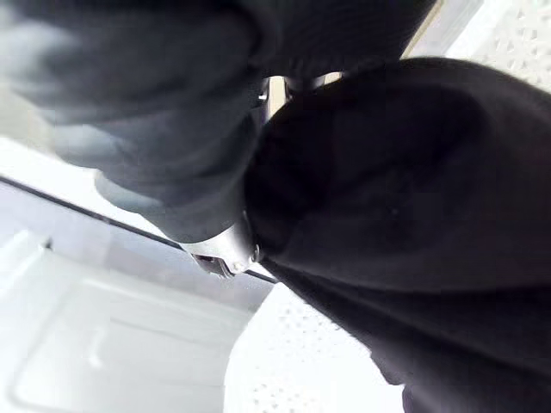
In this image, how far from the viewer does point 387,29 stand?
0.06 meters

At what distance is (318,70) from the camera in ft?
0.23

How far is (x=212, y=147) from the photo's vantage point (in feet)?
0.18

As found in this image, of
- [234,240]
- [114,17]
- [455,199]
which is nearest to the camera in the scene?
[114,17]

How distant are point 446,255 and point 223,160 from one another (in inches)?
2.25

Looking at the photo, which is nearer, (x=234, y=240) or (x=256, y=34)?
(x=256, y=34)

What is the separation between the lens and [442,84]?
2.44 inches

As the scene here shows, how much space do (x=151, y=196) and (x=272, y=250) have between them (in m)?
0.05

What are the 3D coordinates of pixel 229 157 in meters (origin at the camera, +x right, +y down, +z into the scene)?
(-0.009, -0.014, 0.061)

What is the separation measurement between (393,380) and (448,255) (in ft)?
0.62

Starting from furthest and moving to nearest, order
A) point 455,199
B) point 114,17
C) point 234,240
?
point 234,240 → point 455,199 → point 114,17

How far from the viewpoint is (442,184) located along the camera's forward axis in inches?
2.58

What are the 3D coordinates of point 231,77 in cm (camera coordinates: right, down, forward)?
(-0.8, -2.8, 5.3)

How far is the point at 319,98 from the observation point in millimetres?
78

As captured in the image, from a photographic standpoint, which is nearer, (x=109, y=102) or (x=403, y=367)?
(x=109, y=102)

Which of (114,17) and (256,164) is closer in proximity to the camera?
(114,17)

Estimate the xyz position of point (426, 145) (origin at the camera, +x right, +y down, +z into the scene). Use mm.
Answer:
(42, -19, 68)

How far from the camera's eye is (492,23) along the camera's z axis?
144mm

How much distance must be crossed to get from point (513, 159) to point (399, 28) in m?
0.04

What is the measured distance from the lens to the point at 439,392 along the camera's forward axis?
2.42 inches

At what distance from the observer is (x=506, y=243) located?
53mm
